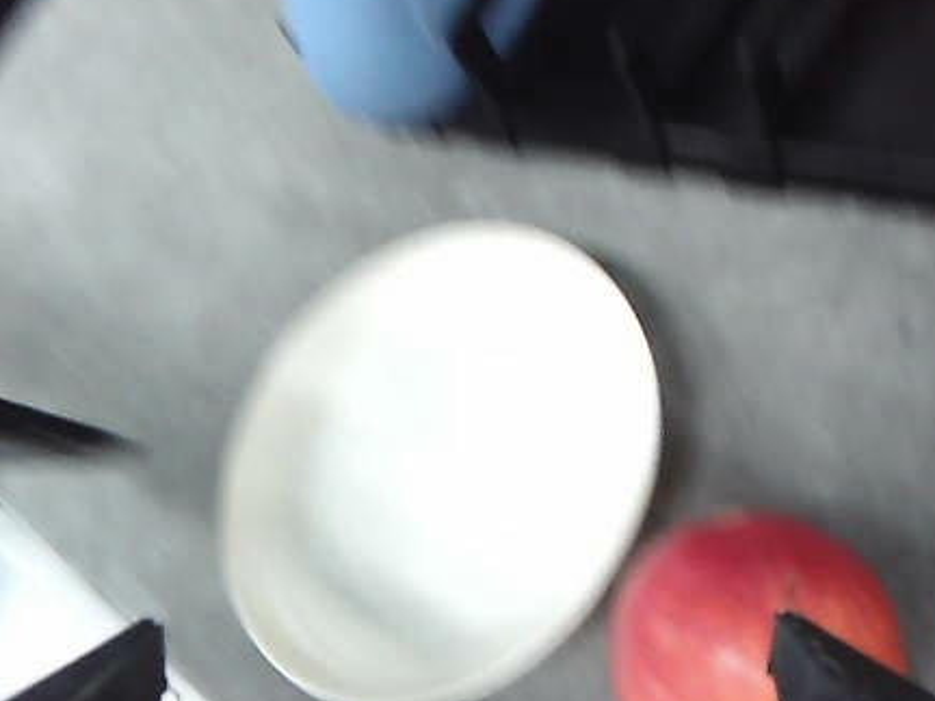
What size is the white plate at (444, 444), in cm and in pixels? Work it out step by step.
Actual span ≈ 20.0 cm
Edge pixels: (312, 693), (565, 242)
Span in pixels = √((565 − 312)² + (693 − 242)²) = 517 px
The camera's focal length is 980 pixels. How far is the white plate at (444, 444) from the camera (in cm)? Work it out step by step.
Depth = focal length × actual span ÷ span in pixels = 980 × 20.0 ÷ 517 = 37.9 cm
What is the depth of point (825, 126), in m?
0.37
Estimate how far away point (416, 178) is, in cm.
48.5
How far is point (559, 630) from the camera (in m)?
0.33
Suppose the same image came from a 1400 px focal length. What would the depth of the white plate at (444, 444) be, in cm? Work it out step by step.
Depth = focal length × actual span ÷ span in pixels = 1400 × 20.0 ÷ 517 = 54.2 cm
